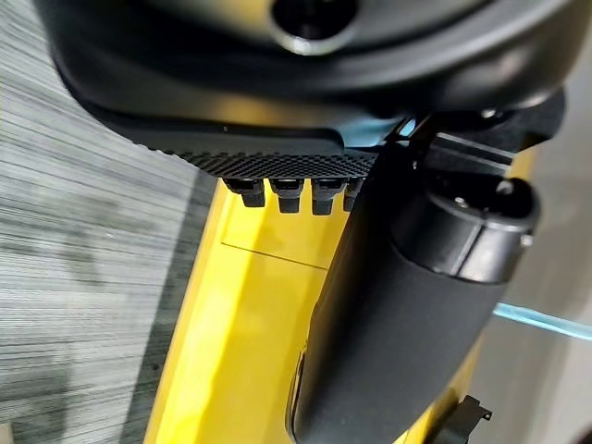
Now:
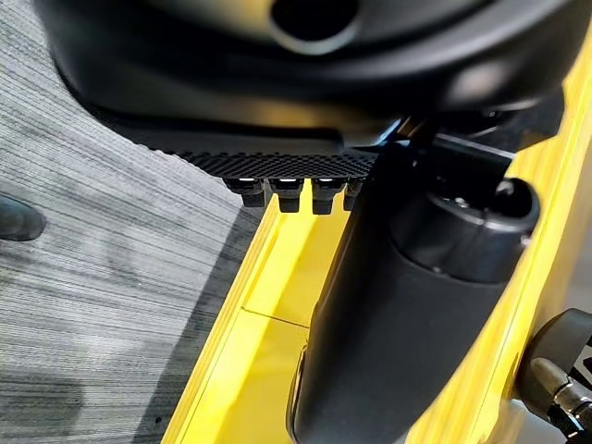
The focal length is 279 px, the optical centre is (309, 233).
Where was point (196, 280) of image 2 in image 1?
[169, 228]
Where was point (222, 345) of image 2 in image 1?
[207, 280]
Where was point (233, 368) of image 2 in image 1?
[222, 302]
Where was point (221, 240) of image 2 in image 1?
[189, 184]
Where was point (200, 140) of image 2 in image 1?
on the gripper
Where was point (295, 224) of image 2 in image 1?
hidden
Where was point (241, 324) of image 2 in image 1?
[223, 258]
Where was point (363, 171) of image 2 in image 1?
on the gripper
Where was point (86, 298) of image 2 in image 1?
[53, 253]
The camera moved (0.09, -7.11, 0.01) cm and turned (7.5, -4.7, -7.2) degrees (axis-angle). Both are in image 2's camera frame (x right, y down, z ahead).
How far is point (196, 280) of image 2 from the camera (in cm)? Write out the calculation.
Match in image 1: (169, 228)
Lens distortion: small
Without the rotation = (169, 228) rotated by (-7.5, 4.7, 7.2) degrees = (196, 249)
Shift in y = 249 − 280 = -31 px
Pixels from centre = 249 − 233 = 16 px
Depth = (focal length × move down − pixels from centre × move ahead) / shift = (279 × (-7.11) − 16 × 0.01) / (-31) = (-1983.69 − 0.16) / (-31) = -1983.85 / (-31) = 64.0 cm
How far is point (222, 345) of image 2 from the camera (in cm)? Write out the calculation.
Match in image 1: (207, 280)
Lens distortion: small
Without the rotation = (207, 280) rotated by (-7.5, 4.7, 7.2) degrees = (222, 305)
Shift in y = 305 − 345 = -40 px
Pixels from centre = 305 − 233 = 72 px
Depth = (focal length × move down − pixels from centre × move ahead) / shift = (279 × (-7.11) − 72 × 0.01) / (-40) = (-1983.69 − 0.72) / (-40) = -1984.41 / (-40) = 49.6 cm
